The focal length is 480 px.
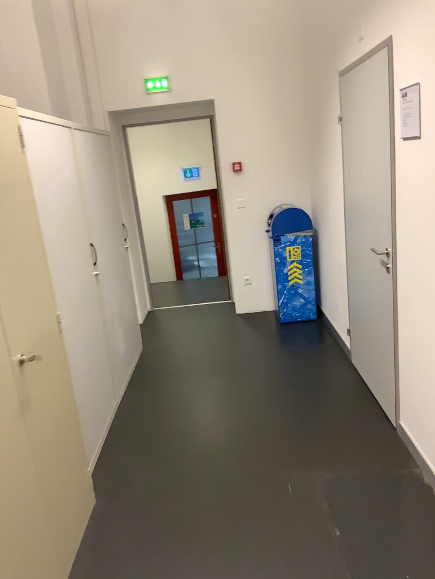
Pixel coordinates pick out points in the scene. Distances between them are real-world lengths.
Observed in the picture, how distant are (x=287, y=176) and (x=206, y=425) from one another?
2693 millimetres

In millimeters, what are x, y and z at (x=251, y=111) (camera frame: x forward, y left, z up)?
(4523, -329, 1620)

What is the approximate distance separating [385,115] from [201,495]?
204cm

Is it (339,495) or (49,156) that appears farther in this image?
(49,156)

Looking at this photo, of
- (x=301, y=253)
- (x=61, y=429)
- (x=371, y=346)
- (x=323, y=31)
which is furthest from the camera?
(x=301, y=253)

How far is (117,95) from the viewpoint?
176 inches

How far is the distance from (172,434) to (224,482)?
0.57 m

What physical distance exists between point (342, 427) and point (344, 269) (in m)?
1.10

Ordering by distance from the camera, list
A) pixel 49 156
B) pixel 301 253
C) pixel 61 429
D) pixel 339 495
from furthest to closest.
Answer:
pixel 301 253, pixel 49 156, pixel 339 495, pixel 61 429

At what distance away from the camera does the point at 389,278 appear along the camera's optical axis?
8.04 feet

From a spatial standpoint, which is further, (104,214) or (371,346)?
(104,214)

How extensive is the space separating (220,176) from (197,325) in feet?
4.85

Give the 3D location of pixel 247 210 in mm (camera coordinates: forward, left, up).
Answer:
(4766, -301, 721)

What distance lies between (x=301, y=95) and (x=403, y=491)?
3.54 metres

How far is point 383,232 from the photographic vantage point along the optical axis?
2.54 meters

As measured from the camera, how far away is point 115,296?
12.1 ft

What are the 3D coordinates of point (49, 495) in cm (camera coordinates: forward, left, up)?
(186, 64, -82)

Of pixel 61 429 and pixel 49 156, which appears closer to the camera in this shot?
pixel 61 429

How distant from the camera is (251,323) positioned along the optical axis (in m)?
4.68

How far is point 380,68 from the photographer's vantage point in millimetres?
2256

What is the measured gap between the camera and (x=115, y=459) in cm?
268

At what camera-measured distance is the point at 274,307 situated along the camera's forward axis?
16.3ft

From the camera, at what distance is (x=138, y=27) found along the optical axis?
4.36 metres
